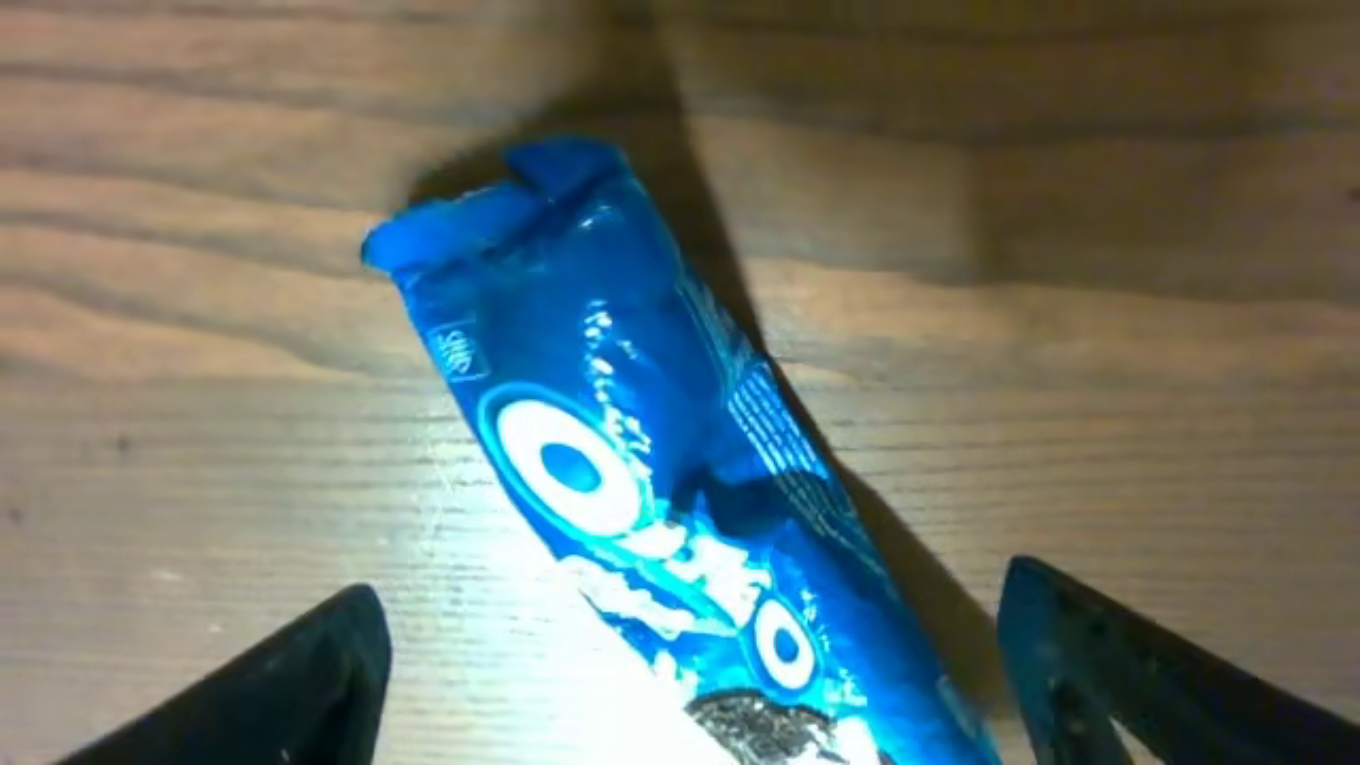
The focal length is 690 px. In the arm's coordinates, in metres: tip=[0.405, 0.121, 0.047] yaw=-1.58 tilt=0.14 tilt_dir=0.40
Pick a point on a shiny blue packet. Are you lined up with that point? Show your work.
Shiny blue packet: at (676, 491)
Spot straight below the gripper: (680, 550)
Offset right in the image: about -0.001 m
Offset up in the image: about 0.011 m
Image right, in the arm's axes = (cos(yaw), sin(yaw)) = (cos(-1.58), sin(-1.58)) = (-0.009, -1.000)
Image up, in the arm's axes = (-sin(yaw), cos(yaw)) = (1.000, -0.009)
Move = offset right * image right + offset up * image up = -0.001 * (-0.009, -1.000) + 0.011 * (1.000, -0.009) = (0.011, 0.001) m
Goal = tip + move = (0.405, 0.121) + (0.011, 0.001) = (0.416, 0.122) m
Length of the move = sqrt(0.011^2 + 0.001^2) = 0.011 m
Lined up (within 0.02 m)? 0.011 < 0.02, so yes
